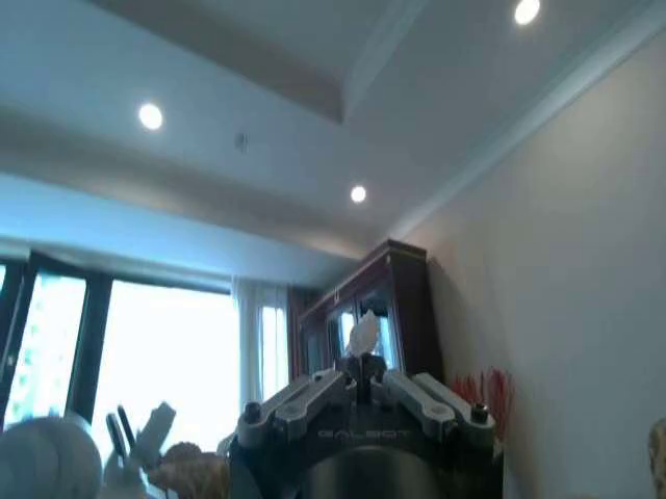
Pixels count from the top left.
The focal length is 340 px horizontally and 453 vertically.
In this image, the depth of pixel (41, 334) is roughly 2.81 meters.
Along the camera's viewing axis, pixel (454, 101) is 2.18 meters out.
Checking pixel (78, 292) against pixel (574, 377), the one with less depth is pixel (574, 377).
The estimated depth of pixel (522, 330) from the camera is 2.10 meters.
